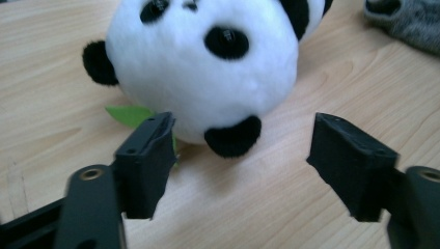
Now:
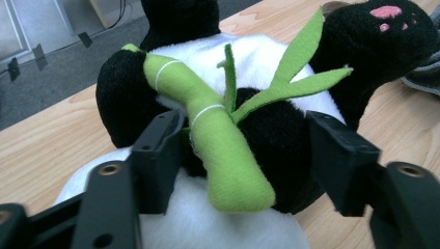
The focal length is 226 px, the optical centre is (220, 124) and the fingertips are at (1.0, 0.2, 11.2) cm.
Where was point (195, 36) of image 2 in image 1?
out of view
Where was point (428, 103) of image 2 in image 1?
[379, 34]
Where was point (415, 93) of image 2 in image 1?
[372, 28]
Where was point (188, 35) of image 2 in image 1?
out of view
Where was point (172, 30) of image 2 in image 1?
out of view
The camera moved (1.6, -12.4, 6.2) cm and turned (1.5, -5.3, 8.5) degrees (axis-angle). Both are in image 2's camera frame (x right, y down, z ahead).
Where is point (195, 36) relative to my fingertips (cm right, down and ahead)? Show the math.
Same point in image 1: out of view, so can't triangulate
Depth ~ 12.3 cm
Right of the camera = (x - centre x) * depth / focal length = (195 - 220) * 12.3 / 226 = -1.4 cm
Down from the camera = (y - centre y) * depth / focal length = (36 - 124) * 12.3 / 226 = -4.8 cm
Offset = (right, down, depth) - fingertips = (-1.4, -4.8, 12.3) - (1.0, 0.2, 11.2) = (-2.4, -5.0, 1.1) cm
Between the fingers? no
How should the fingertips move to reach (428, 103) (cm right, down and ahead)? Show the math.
Same point in image 1: (379, 34)
Lens distortion: small
With the camera's turn undone = (379, 34) rotated by (-1.5, 5.3, -8.5) degrees = (394, 9)
Shift in y = 9 - 103 = -94 px
Pixels from centre = 9 - 124 = -115 px
Depth = (focal length * move down - pixels from centre * move ahead) / shift = (226 * (-12.4) - (-115) * 6.2) / (-94) = (-2802.4 - (-713)) / (-94) = -2089.4 / (-94) = 22.2 cm
Right of the camera ~ 20.6 cm
Down from the camera ~ -2.1 cm
Offset = (right, down, depth) - fingertips = (20.6, -2.1, 22.2) - (1.0, 0.2, 11.2) = (19.6, -2.3, 11.0) cm
Between the fingers? no
